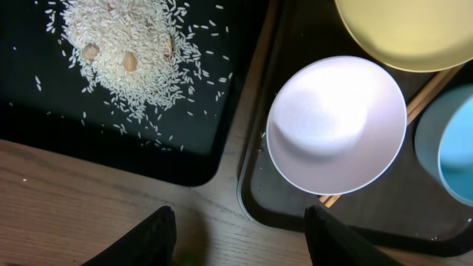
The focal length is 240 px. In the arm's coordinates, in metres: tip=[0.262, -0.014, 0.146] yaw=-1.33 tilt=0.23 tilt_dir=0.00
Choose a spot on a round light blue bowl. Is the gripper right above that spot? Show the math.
Round light blue bowl: at (444, 133)
Going straight down, the gripper lands at: (229, 133)
Gap right in the image ≈ 0.184 m
Gap up in the image ≈ 0.010 m
Image right, in the arm's axes = (cos(yaw), sin(yaw)) = (cos(-1.33), sin(-1.33)) = (0.238, -0.971)
Image up, in the arm's axes = (-sin(yaw), cos(yaw)) = (0.971, 0.238)
Move = gap right × image right + gap up × image up = 0.184 × (0.238, -0.971) + 0.010 × (0.971, 0.238) = (0.054, -0.176) m
New position = tip + move = (0.262, -0.014) + (0.054, -0.176) = (0.316, -0.190) m
Distance to move = √(0.054² + (-0.176)²) = 0.184 m
Lined up (within 0.02 m)? 0.184 ≥ 0.02, so no
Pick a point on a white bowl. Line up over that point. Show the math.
White bowl: at (337, 118)
Going straight down, the gripper lands at: (229, 133)
Gap right in the image ≈ 0.109 m
Gap up in the image ≈ 0.015 m
Image right, in the arm's axes = (cos(yaw), sin(yaw)) = (cos(-1.33), sin(-1.33)) = (0.238, -0.971)
Image up, in the arm's axes = (-sin(yaw), cos(yaw)) = (0.971, 0.238)
Move = gap right × image right + gap up × image up = 0.109 × (0.238, -0.971) + 0.015 × (0.971, 0.238) = (0.041, -0.102) m
New position = tip + move = (0.262, -0.014) + (0.041, -0.102) = (0.303, -0.116) m
Distance to move = √(0.041² + (-0.102)²) = 0.110 m
Lined up already (within 0.02 m)? 0.110 ≥ 0.02, so no
